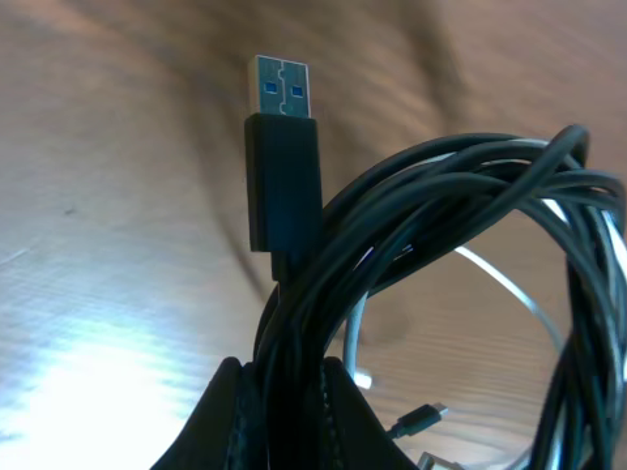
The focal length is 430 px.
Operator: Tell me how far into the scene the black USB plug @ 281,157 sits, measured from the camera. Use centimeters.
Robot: 9.5 centimeters
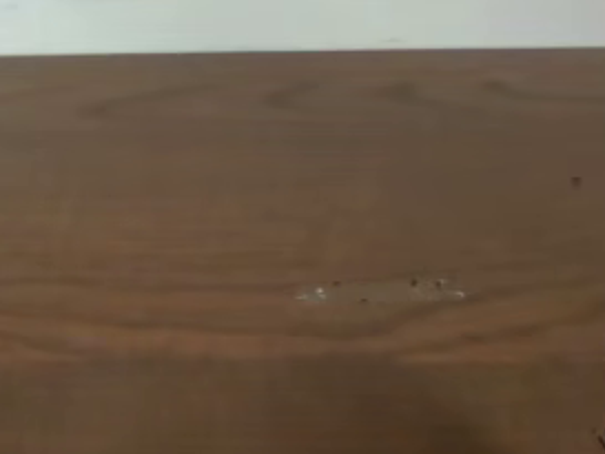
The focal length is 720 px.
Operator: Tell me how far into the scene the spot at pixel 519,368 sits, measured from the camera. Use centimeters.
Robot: 32.7 centimeters
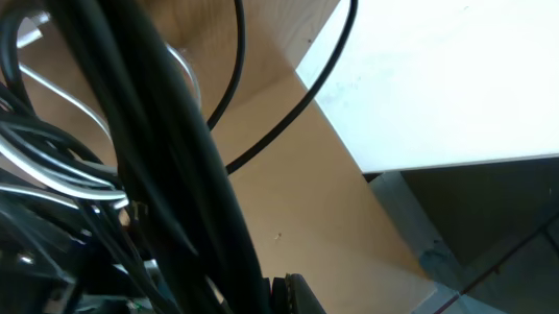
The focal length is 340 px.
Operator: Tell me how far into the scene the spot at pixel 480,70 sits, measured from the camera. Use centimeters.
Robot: 45.3 centimeters
